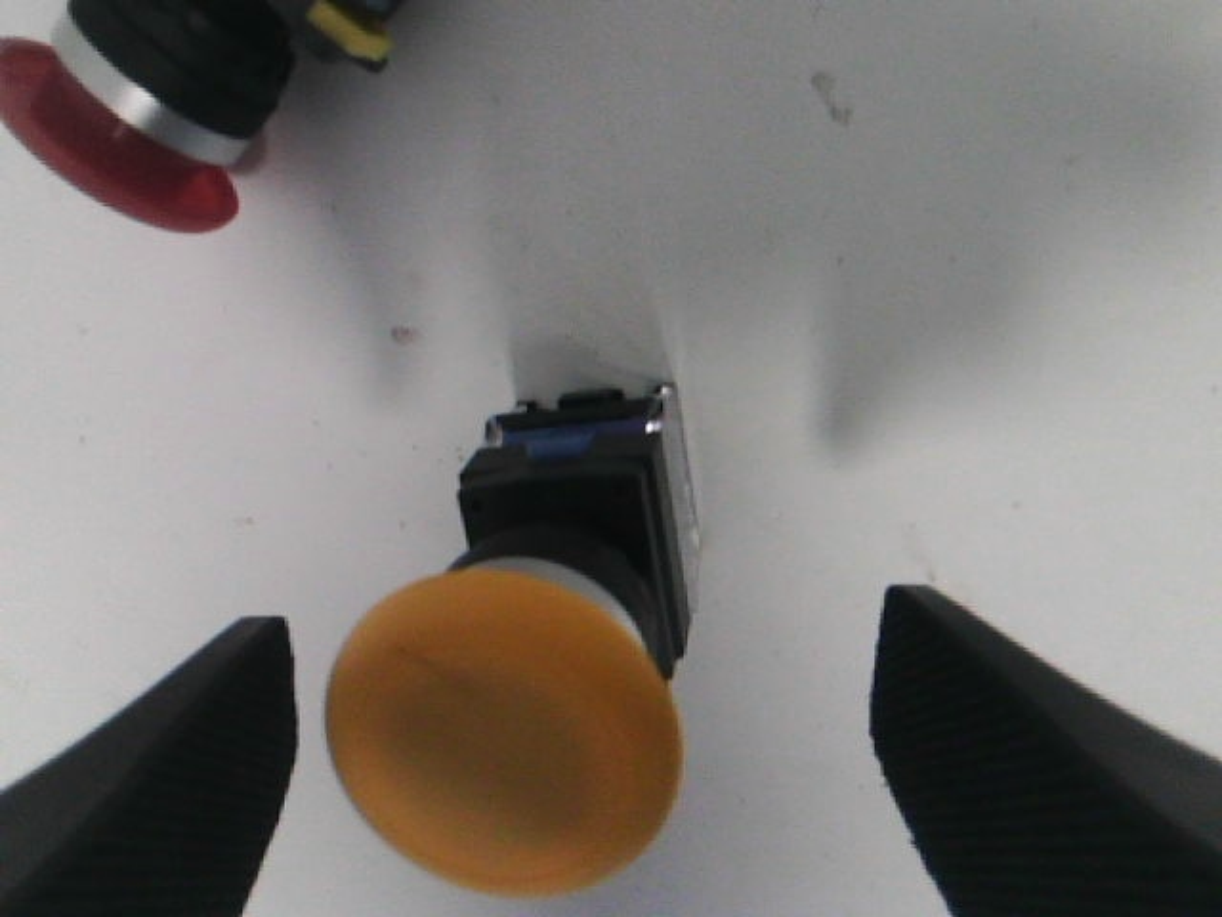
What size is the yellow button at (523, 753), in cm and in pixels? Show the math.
True span ≈ 3.8 cm
Opposite edges: (377, 606), (630, 860)
Apparent span = √((630 - 377)² + (860 - 606)²) = 359 px
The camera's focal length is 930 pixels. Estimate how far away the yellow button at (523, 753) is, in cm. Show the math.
Distance from the camera = focal length · true span / apparent span = 930 · 3.8 / 359 = 9.8 cm
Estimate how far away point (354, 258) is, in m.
0.172
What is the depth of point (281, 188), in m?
0.171
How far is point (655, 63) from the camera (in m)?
0.153
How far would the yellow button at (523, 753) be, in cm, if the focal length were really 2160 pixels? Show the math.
Distance from the camera = focal length · true span / apparent span = 2160 · 3.8 / 359 = 22.9 cm
